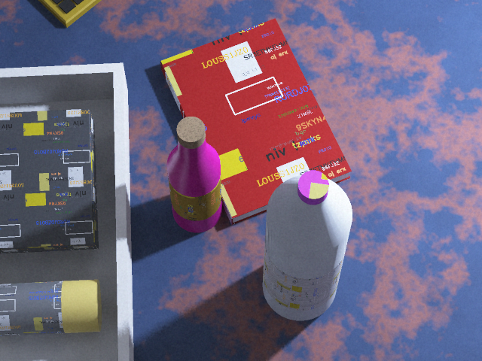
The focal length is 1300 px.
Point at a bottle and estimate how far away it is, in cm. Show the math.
Pixel: (305, 245)
Opposite edges: (265, 242), (345, 248)
Apparent size = √((345 − 265)² + (248 − 242)²) = 80 px
True size ≈ 8.4 cm
Depth = focal length × true size / apparent size = 1300 × 8.4 / 80 = 136.5 cm
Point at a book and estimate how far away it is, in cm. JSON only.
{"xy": [254, 115], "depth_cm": 160.9}
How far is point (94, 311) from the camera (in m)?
1.472
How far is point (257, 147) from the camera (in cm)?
159.2
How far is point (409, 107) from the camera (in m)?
1.638
